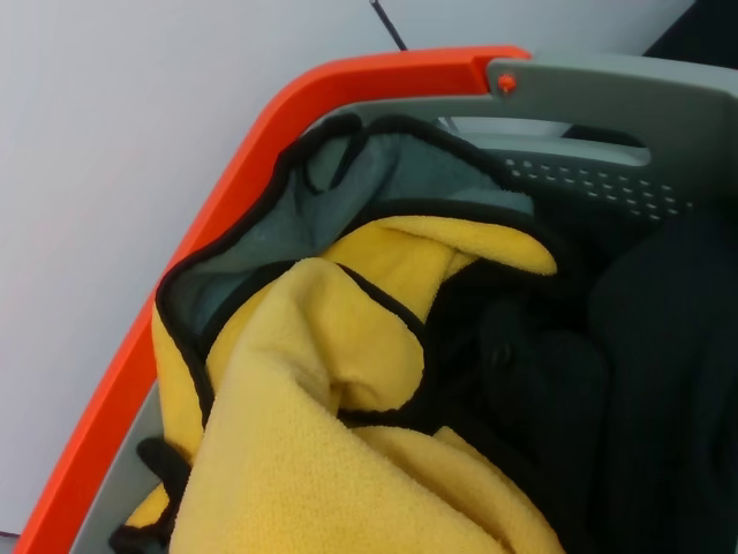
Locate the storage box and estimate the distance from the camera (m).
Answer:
[600,104], 0.303 m

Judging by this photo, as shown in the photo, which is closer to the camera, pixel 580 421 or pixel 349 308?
pixel 580 421

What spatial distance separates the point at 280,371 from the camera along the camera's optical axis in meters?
0.25

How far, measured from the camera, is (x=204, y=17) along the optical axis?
0.41 metres

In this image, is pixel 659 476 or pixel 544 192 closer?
pixel 659 476

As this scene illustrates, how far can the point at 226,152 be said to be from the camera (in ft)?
1.44

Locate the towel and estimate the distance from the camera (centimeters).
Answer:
[346,382], 31.9 centimeters

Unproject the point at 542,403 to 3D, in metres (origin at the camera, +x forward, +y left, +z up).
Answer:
(0.241, -0.062, -0.042)

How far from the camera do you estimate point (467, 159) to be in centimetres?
38.1

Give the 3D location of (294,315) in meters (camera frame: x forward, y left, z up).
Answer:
(0.301, 0.029, -0.015)

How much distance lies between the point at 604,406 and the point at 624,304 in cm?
3.9

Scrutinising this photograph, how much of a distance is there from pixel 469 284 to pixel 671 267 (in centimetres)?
11.5

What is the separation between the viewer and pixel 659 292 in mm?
248

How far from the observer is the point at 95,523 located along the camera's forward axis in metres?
0.35

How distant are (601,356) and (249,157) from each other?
0.689ft

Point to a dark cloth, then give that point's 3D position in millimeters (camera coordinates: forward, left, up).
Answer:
[622, 371], at (241, -89, -31)

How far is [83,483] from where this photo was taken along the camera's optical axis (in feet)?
1.13

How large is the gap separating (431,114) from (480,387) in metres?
0.15

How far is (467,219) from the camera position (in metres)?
0.34

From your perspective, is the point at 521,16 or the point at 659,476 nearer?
the point at 659,476
